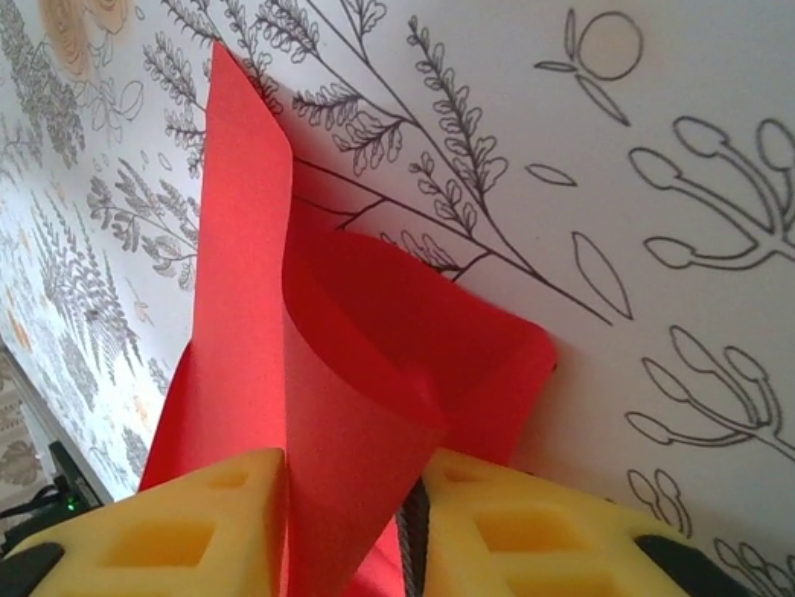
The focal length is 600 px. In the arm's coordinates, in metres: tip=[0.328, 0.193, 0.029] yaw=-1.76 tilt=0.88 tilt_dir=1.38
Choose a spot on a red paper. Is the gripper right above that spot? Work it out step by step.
Red paper: at (392, 369)
Going straight down, the gripper lands at: (345, 472)
Error right in the picture ≈ -0.002 m
Error up in the picture ≈ 0.012 m
Picture right, in the arm's axes = (cos(yaw), sin(yaw)) = (cos(-1.76), sin(-1.76)) = (-0.188, -0.982)
Picture up, in the arm's axes = (-sin(yaw), cos(yaw)) = (0.982, -0.188)
Move = error right × picture right + error up × picture up = -0.002 × (-0.188, -0.982) + 0.012 × (0.982, -0.188) = (0.012, 0.000) m
New position = tip + move = (0.328, 0.193) + (0.012, 0.000) = (0.340, 0.193) m
Length of the move = √(0.012² + 0.000²) = 0.012 m
Lined up (within 0.02 m)? 0.012 < 0.02, so yes
